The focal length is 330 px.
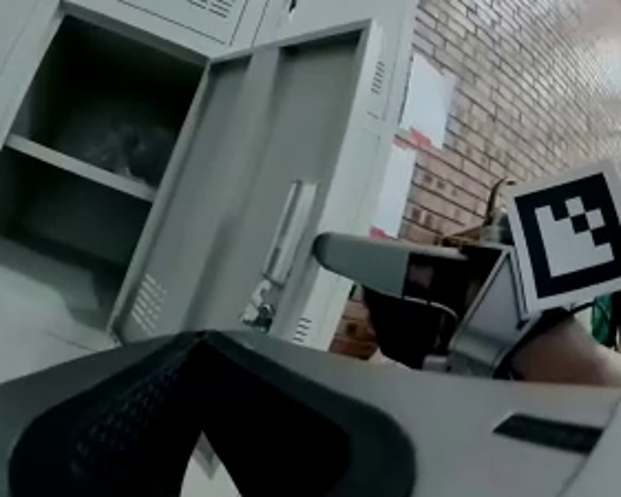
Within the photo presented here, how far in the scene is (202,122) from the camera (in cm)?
40.9

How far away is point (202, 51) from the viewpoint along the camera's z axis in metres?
0.397

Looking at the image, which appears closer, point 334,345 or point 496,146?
point 334,345

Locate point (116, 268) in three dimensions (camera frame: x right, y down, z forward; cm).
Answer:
(-42.8, 6.3, 67.5)

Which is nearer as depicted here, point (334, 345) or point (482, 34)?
point (334, 345)

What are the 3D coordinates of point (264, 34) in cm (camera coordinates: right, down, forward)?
(-5.5, -32.3, 43.7)

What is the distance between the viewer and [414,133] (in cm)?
115.9

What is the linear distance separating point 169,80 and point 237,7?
19.3 cm

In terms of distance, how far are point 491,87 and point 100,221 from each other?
1.622 m

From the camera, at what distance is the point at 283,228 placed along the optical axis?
0.281m

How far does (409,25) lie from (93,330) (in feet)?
2.510

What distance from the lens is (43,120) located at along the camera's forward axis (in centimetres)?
43.1

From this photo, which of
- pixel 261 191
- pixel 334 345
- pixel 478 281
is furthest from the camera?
pixel 334 345

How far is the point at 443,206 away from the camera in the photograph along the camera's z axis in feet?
4.199

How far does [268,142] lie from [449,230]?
1.155 m

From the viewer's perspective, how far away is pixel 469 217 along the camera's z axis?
1.375m

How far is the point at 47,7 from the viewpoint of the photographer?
10.84 inches

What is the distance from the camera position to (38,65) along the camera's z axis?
293mm

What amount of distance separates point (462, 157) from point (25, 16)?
1.437m

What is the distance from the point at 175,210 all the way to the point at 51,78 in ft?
1.078

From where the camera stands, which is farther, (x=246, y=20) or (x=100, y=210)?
(x=100, y=210)

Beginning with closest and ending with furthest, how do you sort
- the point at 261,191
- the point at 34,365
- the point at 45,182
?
1. the point at 261,191
2. the point at 34,365
3. the point at 45,182

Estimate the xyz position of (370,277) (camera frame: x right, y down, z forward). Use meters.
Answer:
(0.036, 0.018, 0.216)
